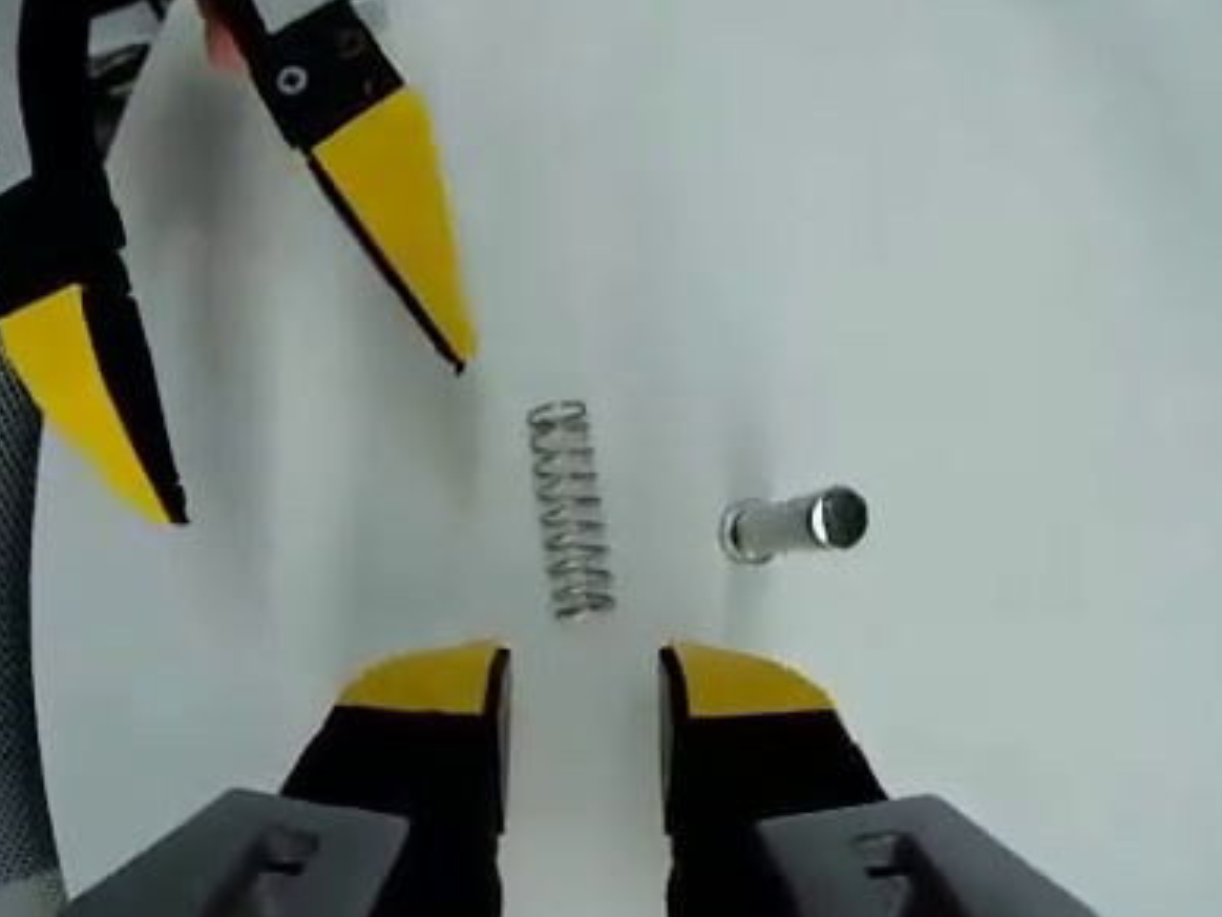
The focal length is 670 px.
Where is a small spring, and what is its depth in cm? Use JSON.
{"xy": [559, 426], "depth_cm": 17.0}
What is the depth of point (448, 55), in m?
0.21
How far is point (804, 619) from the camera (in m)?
0.15
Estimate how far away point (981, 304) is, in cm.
18.2
